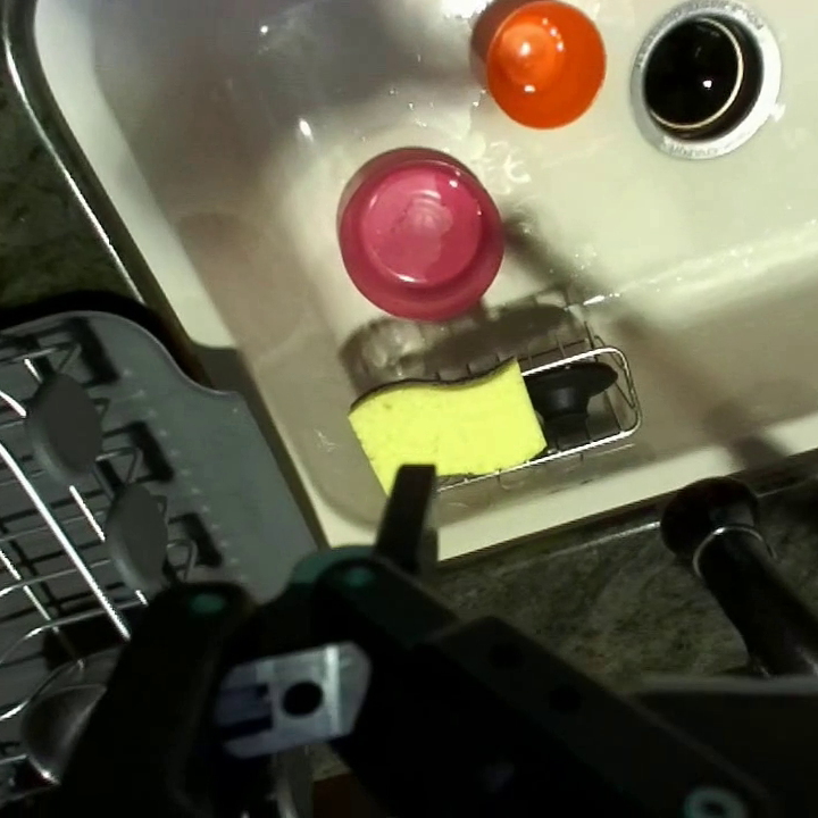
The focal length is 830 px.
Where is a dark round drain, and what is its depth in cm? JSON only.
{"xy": [704, 66], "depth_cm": 61.9}
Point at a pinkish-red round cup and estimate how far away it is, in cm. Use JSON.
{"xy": [422, 240], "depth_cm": 65.3}
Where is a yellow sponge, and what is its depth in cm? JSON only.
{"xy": [462, 424], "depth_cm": 54.2}
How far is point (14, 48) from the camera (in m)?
0.390
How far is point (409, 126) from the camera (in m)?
0.616
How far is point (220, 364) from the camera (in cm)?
49.1
